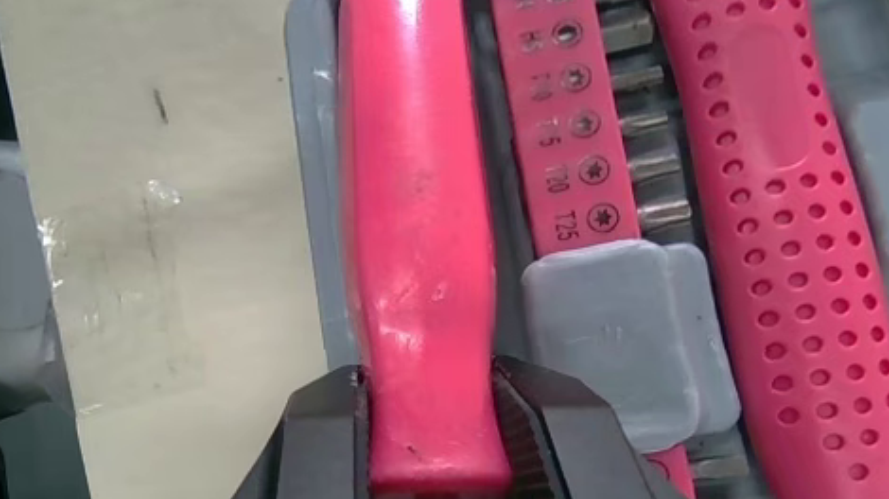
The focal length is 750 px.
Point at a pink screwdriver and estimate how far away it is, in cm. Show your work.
Pixel: (409, 208)
Endpoints: (363, 373), (489, 363)
Size in pixels = sqrt((489 - 363)**2 + (373 - 363)**2) = 126 px
Physical size ~ 1.6 cm
Depth = focal length * physical size / size in pixels = 750 * 1.6 / 126 = 9.5 cm
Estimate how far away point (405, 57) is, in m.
0.110
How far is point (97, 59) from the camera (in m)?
0.156
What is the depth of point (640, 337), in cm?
11.3
